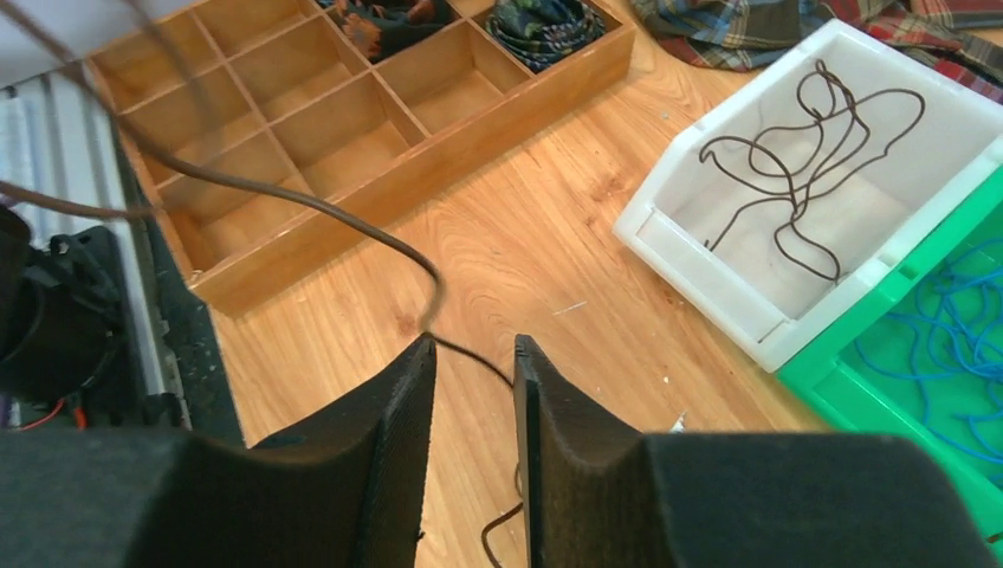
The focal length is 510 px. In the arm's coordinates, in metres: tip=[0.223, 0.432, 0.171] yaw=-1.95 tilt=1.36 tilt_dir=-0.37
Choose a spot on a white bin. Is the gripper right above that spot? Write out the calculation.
White bin: at (710, 278)
Where the gripper would land: (504, 448)
Error right in the image ≈ 0.117 m
Error up in the image ≈ 0.080 m
Image right, in the arm's axes = (cos(yaw), sin(yaw)) = (cos(-1.95), sin(-1.95)) = (-0.370, -0.929)
Image up, in the arm's axes = (-sin(yaw), cos(yaw)) = (0.929, -0.370)
Move = error right × image right + error up × image up = 0.117 × (-0.370, -0.929) + 0.080 × (0.929, -0.370) = (0.031, -0.138) m
Target = tip + move = (0.223, 0.432) + (0.031, -0.138) = (0.254, 0.294) m
Length of the move = √(0.031² + (-0.138)²) = 0.141 m
Lined up (within 0.02 m)? 0.141 ≥ 0.02, so no
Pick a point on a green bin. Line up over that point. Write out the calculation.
Green bin: at (899, 367)
Where the gripper would land: (504, 448)
Error right in the image ≈ 0.225 m
Error up in the image ≈ 0.039 m
Image right, in the arm's axes = (cos(yaw), sin(yaw)) = (cos(-1.95), sin(-1.95)) = (-0.370, -0.929)
Image up, in the arm's axes = (-sin(yaw), cos(yaw)) = (0.929, -0.370)
Move = error right × image right + error up × image up = 0.225 × (-0.370, -0.929) + 0.039 × (0.929, -0.370) = (-0.047, -0.223) m
Target = tip + move = (0.223, 0.432) + (-0.047, -0.223) = (0.176, 0.209) m
Length of the move = √((-0.047)² + (-0.223)²) = 0.228 m
Lined up before moving (within 0.02 m)? 0.228 ≥ 0.02, so no
